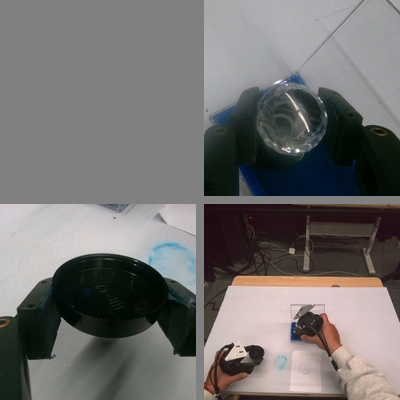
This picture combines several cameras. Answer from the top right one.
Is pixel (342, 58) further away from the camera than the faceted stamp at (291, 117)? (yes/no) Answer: Yes.
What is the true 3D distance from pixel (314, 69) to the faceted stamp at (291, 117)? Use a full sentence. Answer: Taking depth into account, pixel (314, 69) and the faceted stamp at (291, 117) are 11.2 cm apart.
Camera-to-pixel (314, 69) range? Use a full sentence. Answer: Seen from the camera, pixel (314, 69) lies at a depth of 19.3 cm.
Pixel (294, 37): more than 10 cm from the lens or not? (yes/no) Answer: Yes.
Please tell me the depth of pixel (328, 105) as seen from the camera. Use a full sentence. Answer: The depth of pixel (328, 105) is 9.2 cm.
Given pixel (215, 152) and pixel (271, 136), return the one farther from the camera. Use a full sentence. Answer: Comparing how far pixel (215, 152) and pixel (271, 136) are from the camera, the farther is pixel (271, 136).
